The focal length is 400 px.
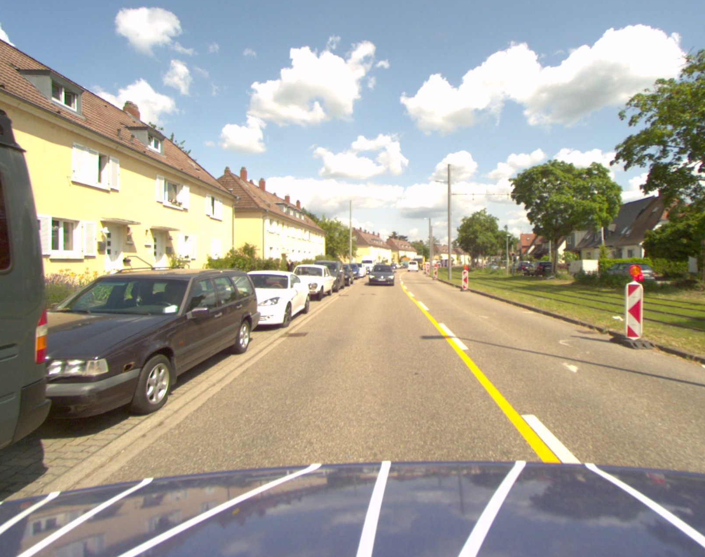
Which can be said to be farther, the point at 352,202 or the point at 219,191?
the point at 352,202

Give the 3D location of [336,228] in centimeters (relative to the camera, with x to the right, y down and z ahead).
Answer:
(-252, -916, 7222)

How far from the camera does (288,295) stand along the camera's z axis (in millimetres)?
10199

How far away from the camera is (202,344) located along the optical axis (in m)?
5.45

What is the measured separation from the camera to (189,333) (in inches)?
204

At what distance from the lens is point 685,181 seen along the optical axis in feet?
62.0

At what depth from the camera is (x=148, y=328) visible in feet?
16.0

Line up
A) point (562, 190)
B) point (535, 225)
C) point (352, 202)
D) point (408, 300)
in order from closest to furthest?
1. point (408, 300)
2. point (562, 190)
3. point (535, 225)
4. point (352, 202)

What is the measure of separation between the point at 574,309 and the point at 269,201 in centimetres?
3508

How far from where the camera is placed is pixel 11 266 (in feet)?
8.62

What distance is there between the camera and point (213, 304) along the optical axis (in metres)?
6.02

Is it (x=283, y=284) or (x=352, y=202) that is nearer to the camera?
(x=283, y=284)

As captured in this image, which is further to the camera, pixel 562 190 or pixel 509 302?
pixel 562 190

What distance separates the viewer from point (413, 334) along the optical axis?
408 inches

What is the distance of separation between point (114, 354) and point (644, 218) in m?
58.3

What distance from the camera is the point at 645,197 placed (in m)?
20.0

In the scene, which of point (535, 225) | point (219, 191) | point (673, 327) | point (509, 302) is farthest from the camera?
point (535, 225)

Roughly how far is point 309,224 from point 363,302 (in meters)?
40.5

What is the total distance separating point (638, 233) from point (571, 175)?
2094cm

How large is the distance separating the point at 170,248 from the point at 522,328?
1832 cm

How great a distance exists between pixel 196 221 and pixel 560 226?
32.2 meters

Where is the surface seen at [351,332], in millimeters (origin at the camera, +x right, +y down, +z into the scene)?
(33, 1307, 9741)

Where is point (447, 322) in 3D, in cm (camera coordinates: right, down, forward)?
(308, 138, 1245)
